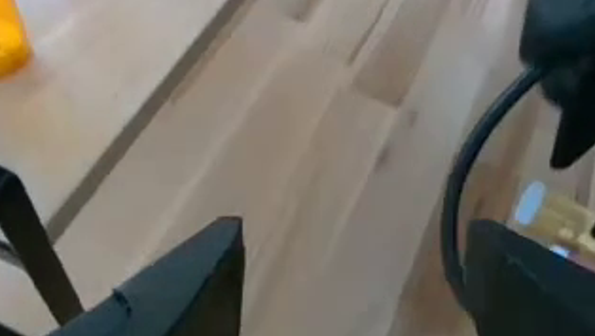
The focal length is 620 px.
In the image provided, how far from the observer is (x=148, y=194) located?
36.3 centimetres

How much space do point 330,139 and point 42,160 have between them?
22.4 cm

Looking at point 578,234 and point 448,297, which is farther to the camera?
point 578,234

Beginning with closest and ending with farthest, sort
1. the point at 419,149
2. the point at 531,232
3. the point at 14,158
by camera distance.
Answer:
the point at 14,158, the point at 531,232, the point at 419,149

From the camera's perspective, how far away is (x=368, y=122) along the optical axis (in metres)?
0.407

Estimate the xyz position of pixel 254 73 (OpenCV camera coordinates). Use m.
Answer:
(-0.029, -0.066, 0.424)

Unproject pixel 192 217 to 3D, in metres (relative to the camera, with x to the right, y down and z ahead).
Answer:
(-0.060, 0.028, 0.357)

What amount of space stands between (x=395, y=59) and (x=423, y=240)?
14.6 cm

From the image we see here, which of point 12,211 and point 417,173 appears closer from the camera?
point 12,211

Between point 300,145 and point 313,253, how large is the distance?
7.6cm

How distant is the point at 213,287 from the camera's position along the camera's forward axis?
7.9 centimetres

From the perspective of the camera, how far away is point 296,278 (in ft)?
1.117

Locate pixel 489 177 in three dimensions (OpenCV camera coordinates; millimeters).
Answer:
(123, 6, 388)

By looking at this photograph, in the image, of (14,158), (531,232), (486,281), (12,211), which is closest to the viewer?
(486,281)

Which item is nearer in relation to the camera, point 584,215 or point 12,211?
point 12,211

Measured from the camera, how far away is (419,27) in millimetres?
464

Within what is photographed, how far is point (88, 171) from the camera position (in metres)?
0.196

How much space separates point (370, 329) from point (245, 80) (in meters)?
0.187

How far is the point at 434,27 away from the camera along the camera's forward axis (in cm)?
46.5

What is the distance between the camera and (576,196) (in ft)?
1.264

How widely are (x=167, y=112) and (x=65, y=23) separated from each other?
16.7 cm

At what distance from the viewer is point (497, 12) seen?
1.577 ft

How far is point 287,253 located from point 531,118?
0.200 m
